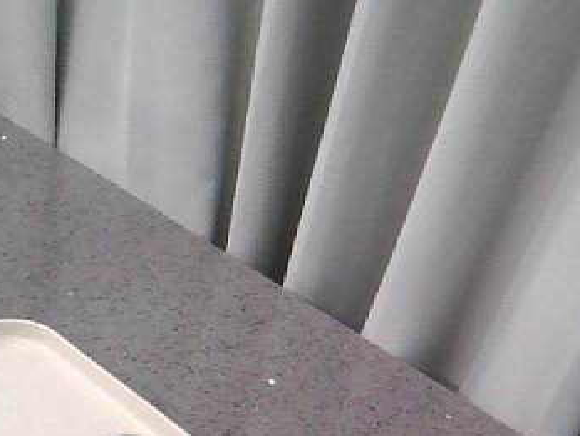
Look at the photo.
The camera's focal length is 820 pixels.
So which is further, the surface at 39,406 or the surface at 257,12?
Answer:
The surface at 257,12.
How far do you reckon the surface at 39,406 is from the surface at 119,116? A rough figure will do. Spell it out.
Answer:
Twelve inches.
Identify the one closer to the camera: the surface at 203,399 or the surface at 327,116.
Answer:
The surface at 203,399.
